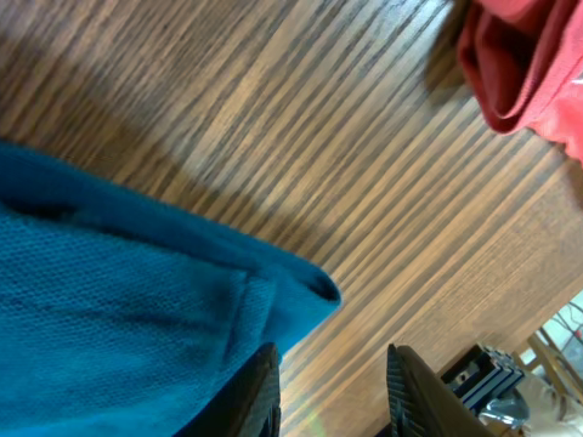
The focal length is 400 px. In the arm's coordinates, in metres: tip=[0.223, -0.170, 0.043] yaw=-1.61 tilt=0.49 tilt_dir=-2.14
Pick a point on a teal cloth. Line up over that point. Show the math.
Teal cloth: pixel (123, 299)
Spot straight below the gripper: (274, 228)
Gap right in the image ≈ -0.046 m
Gap up in the image ≈ 0.005 m (as if seen from straight overhead; perspective puts the point's pixel below the landing spot)
Image right, in the arm's axes = (cos(yaw), sin(yaw)) = (cos(-1.61), sin(-1.61)) = (-0.039, -0.999)
Image up, in the arm's axes = (-sin(yaw), cos(yaw)) = (0.999, -0.039)
Move = gap right × image right + gap up × image up = -0.046 × (-0.039, -0.999) + 0.005 × (0.999, -0.039) = (0.007, 0.046) m
Target = tip + move = (0.223, -0.170) + (0.007, 0.046) = (0.230, -0.124) m
Length of the move = √(0.007² + 0.046²) = 0.047 m
Lined up already (within 0.02 m)? 0.047 ≥ 0.02, so no
